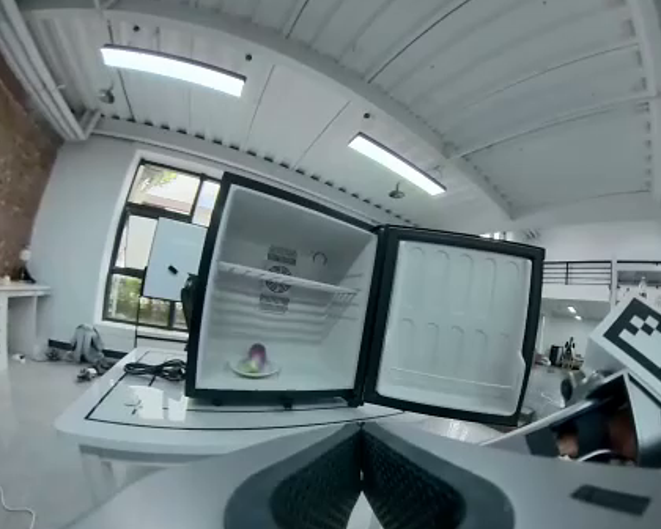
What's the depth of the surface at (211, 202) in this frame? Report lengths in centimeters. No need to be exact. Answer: 332 centimeters, roughly.
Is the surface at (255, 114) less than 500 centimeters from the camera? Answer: yes
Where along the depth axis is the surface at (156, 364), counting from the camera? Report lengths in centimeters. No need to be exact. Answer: About 57 centimeters from the camera.
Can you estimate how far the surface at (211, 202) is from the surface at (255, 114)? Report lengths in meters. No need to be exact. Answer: About 1.46 meters.
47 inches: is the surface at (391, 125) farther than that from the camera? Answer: yes
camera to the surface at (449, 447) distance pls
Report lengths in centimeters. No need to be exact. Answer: Approximately 7 centimeters.
